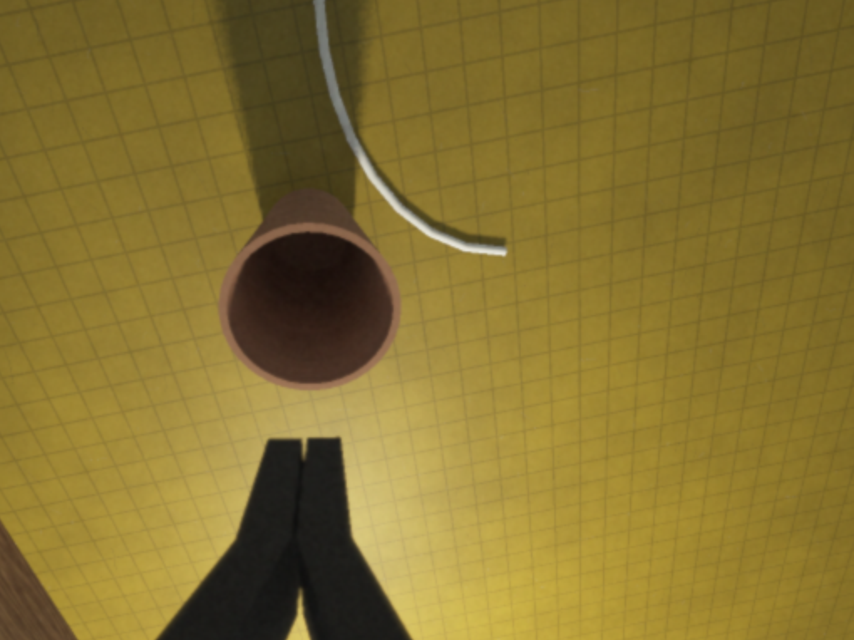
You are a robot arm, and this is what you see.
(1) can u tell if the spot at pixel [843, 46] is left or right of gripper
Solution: right
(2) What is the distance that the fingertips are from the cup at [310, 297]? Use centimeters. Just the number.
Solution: 16.9
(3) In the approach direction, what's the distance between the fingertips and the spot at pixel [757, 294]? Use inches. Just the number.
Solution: 8.7
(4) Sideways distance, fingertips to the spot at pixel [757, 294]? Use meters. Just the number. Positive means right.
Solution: 0.263
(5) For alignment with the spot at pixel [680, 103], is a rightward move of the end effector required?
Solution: yep
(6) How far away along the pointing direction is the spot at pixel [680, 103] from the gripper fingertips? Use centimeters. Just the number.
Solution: 21.5
